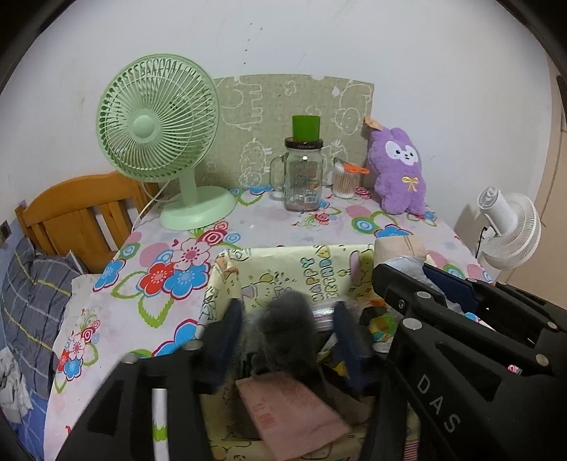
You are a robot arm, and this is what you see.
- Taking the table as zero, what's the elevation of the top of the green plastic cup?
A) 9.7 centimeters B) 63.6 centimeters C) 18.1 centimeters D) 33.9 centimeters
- C) 18.1 centimeters
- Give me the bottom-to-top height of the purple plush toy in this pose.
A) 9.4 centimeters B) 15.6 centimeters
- B) 15.6 centimeters
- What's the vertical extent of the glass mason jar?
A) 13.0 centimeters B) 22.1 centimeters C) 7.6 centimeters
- A) 13.0 centimeters
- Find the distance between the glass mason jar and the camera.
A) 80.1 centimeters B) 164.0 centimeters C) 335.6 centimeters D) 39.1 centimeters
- D) 39.1 centimeters
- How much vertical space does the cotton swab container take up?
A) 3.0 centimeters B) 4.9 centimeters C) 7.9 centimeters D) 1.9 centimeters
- C) 7.9 centimeters
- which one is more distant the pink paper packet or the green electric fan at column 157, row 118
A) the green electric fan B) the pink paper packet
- A) the green electric fan
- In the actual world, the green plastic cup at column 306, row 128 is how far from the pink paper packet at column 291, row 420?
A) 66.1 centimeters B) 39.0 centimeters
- B) 39.0 centimeters
